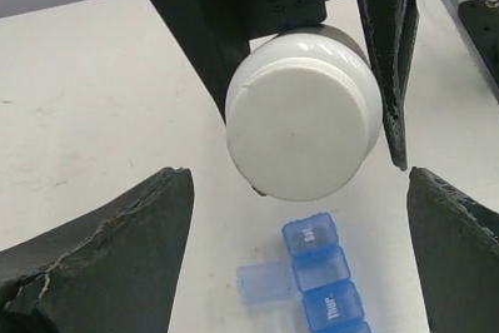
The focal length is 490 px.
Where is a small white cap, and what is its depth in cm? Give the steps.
Pixel: (303, 97)
Endpoints: (231, 156), (373, 76)
Span in pixels = √((373 − 231)² + (156 − 76)²) = 163 px
Physical span ≈ 4.6 cm
Depth = focal length × physical span ÷ span in pixels = 490 × 4.6 ÷ 163 = 13.8 cm
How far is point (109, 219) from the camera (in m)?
0.099
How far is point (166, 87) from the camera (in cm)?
51.7
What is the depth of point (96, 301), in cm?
8.3
